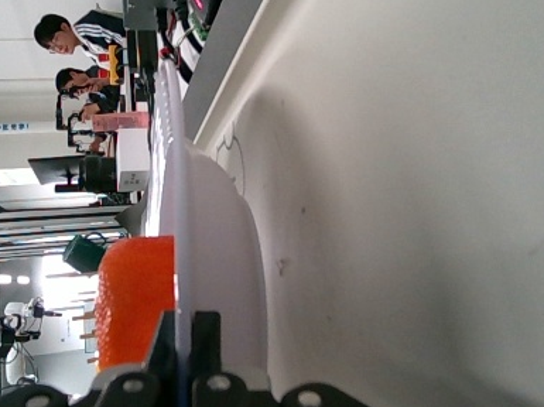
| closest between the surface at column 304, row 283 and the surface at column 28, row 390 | The surface at column 28, row 390 |
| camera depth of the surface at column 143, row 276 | 184mm |
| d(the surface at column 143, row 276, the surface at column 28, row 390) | 74mm |
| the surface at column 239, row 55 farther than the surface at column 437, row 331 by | 123mm |
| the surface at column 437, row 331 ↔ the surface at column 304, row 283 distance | 89mm |
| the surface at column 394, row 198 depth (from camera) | 156mm |
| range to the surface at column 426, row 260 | 144mm |
